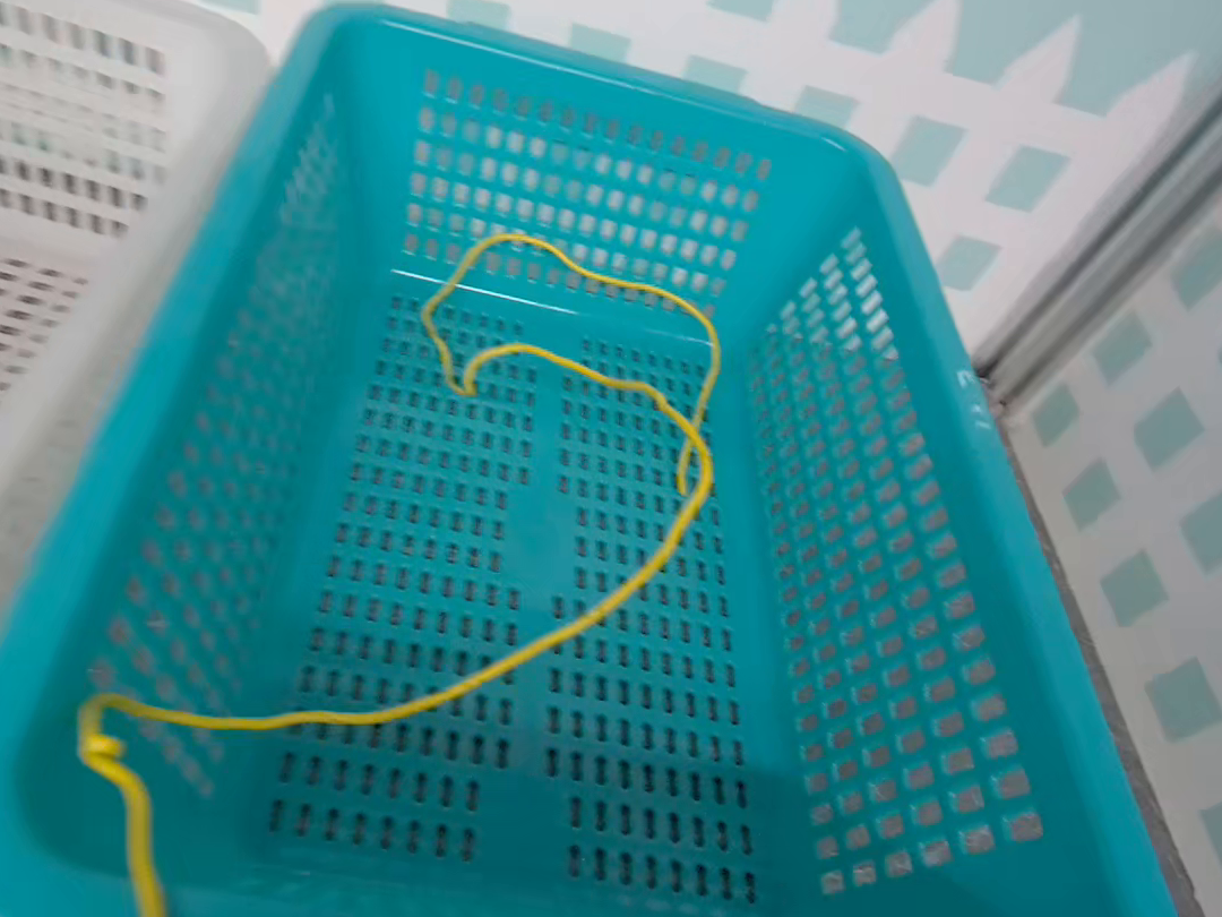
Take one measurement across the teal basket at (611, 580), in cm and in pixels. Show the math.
True span ≈ 26.6 cm
Edges: (94, 442), (1101, 711)
Span in the image = sqrt((1101 - 94)^2 + (711 - 442)^2) = 1042 px
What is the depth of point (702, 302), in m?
0.410
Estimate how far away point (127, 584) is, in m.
0.181
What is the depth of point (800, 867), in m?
0.267
